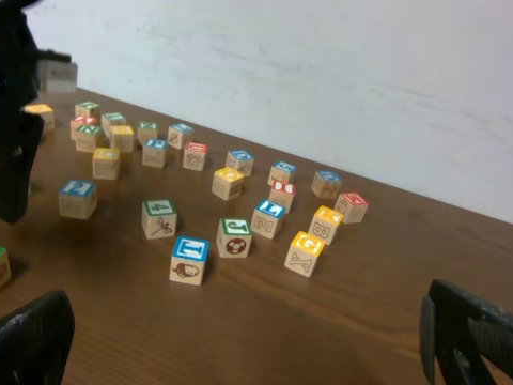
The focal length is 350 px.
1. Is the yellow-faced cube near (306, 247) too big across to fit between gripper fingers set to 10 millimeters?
yes
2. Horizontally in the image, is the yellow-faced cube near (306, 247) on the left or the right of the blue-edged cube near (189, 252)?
right
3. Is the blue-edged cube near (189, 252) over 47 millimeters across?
no
